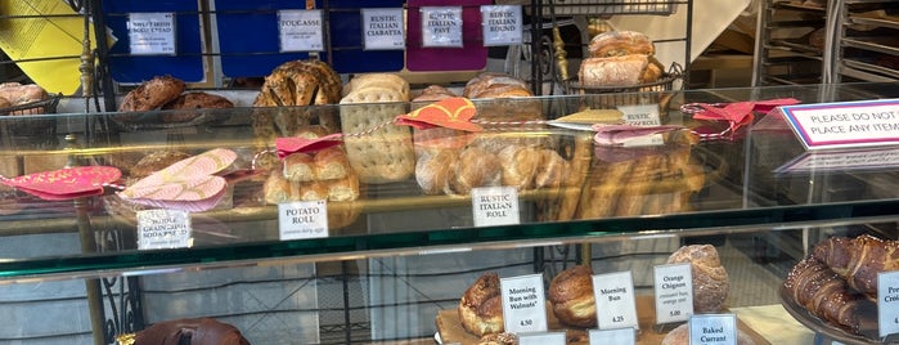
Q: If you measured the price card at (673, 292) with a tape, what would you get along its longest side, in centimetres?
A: ~8.2 cm
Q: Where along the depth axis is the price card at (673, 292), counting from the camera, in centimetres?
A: ~174.6 cm
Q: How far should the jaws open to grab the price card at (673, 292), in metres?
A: ~0.053 m
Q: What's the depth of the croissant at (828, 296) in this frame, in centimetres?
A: ~171.6 cm
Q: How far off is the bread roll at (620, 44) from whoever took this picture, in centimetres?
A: ~249.6 cm
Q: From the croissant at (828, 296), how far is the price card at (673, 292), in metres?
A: ~0.213 m
